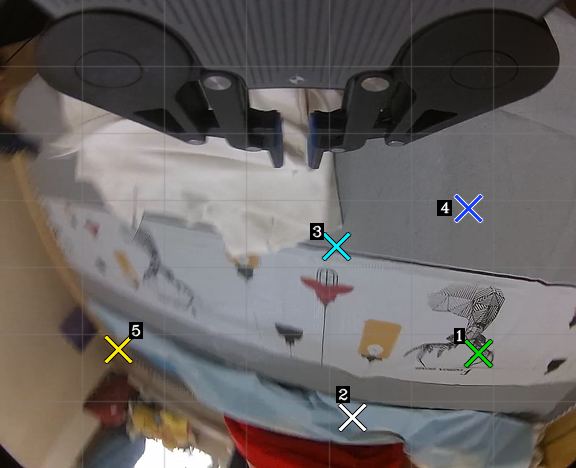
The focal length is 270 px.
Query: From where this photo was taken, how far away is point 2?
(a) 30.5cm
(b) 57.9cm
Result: (b)
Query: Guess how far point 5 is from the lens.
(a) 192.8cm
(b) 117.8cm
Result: (b)
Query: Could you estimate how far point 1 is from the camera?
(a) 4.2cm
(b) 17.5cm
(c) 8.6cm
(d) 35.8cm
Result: (d)
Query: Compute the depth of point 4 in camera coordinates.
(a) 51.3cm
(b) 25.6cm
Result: (b)
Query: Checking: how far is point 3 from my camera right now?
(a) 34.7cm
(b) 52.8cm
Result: (a)
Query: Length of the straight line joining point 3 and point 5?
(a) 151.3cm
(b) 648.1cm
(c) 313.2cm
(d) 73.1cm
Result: (a)
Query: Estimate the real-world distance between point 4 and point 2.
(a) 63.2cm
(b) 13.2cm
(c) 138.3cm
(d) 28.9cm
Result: (a)
